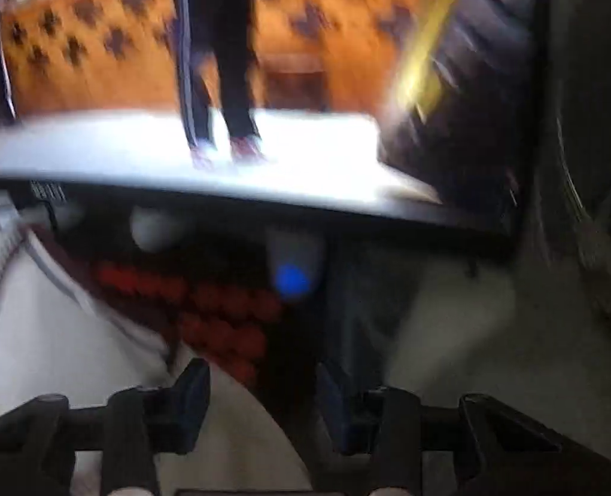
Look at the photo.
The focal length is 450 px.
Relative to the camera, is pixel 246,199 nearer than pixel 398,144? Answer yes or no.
no
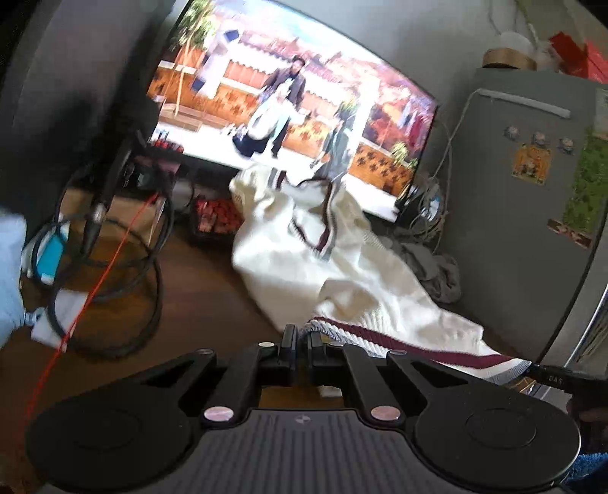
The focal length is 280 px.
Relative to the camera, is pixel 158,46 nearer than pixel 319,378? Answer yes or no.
no
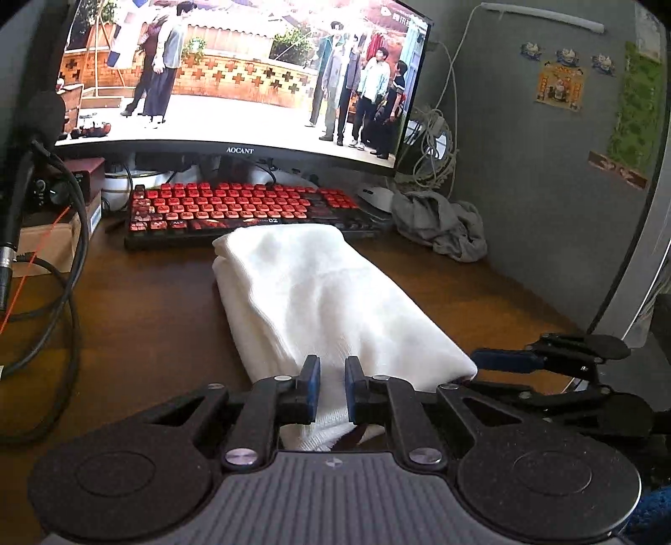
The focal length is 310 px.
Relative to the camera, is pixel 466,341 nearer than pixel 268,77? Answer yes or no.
yes
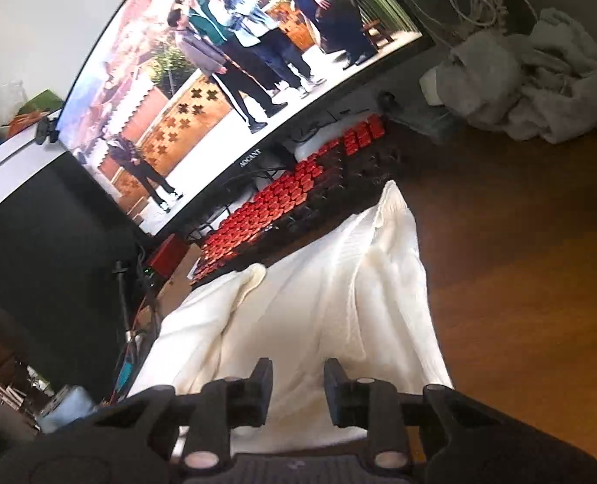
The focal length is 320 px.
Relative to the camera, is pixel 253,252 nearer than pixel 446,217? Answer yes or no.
no
